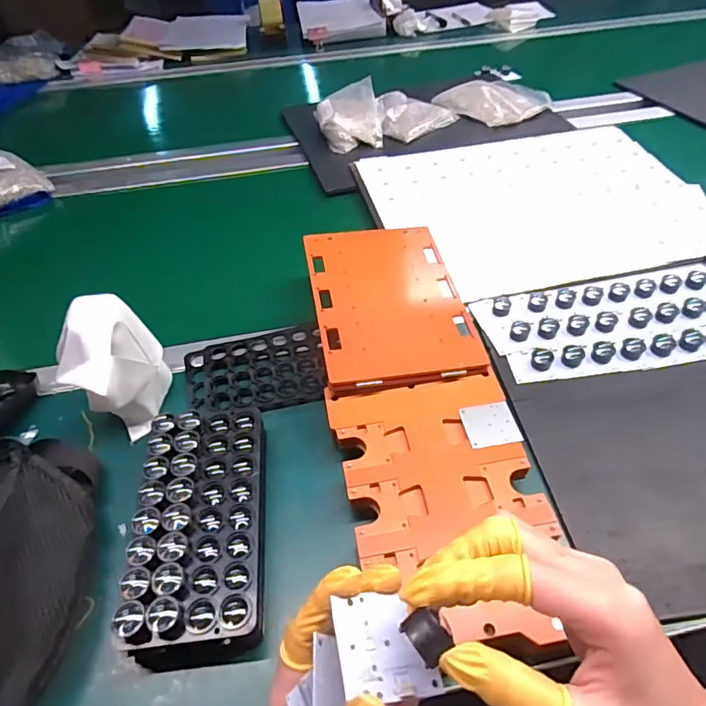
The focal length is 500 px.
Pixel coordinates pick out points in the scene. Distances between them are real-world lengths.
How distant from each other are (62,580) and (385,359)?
1.054ft

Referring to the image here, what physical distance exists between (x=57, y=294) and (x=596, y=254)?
35.52 inches

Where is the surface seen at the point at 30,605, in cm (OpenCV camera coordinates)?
(-24.0, 18.8, 37.3)

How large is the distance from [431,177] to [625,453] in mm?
515

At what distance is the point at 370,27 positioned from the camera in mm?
1316

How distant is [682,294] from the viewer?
0.600 meters

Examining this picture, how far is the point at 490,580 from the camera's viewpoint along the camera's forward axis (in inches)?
7.97

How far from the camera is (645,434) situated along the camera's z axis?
19.39 inches

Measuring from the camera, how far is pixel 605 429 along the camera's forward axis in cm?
49.5

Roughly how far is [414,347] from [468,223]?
0.315m

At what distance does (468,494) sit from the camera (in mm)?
418

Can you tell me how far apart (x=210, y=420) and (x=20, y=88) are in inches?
45.42

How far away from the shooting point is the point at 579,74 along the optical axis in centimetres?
133.0

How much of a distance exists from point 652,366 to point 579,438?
127 millimetres

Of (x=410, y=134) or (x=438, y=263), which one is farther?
(x=410, y=134)

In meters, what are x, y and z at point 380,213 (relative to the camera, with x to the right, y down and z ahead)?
(0.040, -0.206, 0.739)

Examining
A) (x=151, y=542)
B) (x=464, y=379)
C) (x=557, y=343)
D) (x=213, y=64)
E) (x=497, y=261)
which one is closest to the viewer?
(x=151, y=542)

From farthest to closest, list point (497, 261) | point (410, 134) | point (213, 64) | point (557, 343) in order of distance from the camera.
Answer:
1. point (213, 64)
2. point (410, 134)
3. point (497, 261)
4. point (557, 343)

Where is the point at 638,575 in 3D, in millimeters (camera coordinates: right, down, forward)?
(227, 177, 398)

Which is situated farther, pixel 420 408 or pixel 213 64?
pixel 213 64

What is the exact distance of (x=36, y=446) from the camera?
0.470 meters

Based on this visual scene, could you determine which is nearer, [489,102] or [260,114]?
[489,102]

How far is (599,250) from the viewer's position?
2.289ft
